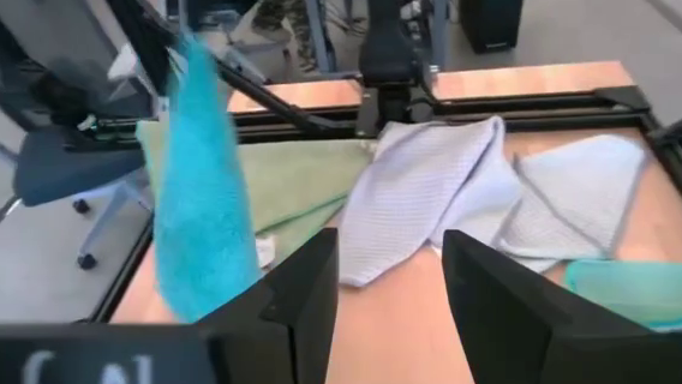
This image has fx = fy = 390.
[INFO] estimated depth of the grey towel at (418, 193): 51.0cm
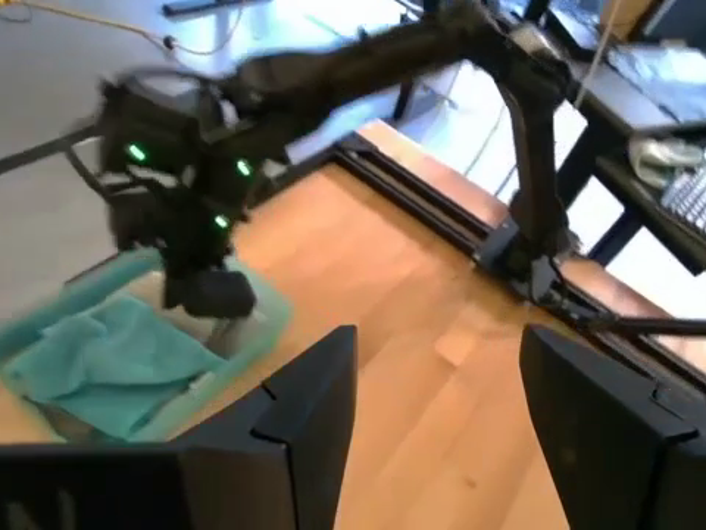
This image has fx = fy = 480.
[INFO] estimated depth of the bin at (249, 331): 55.4cm
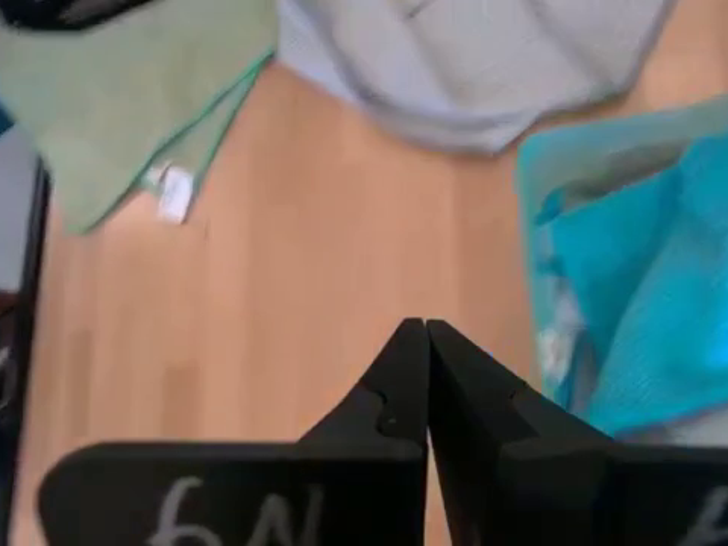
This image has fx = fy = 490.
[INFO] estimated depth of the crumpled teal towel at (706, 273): 25.3cm
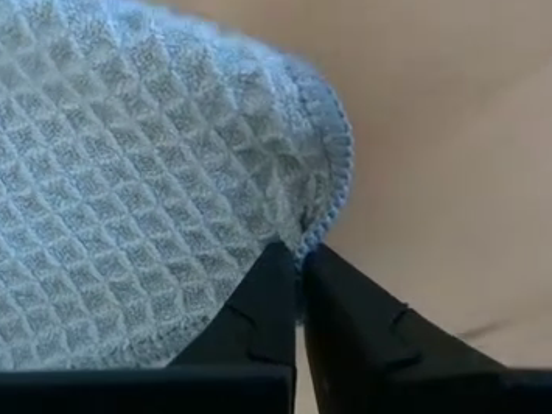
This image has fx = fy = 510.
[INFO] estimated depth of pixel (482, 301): 11.8cm
